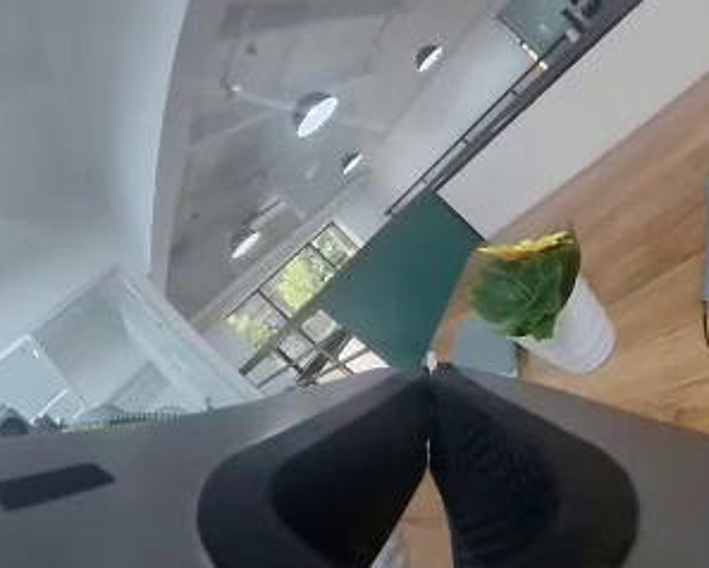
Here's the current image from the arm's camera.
the surface at x=163, y=249 / the surface at x=185, y=258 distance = 1.70 meters
measured distance the surface at x=445, y=10 to the surface at x=404, y=139 = 2.12 meters
the surface at x=185, y=258-the surface at x=404, y=139 closer to camera = the surface at x=185, y=258
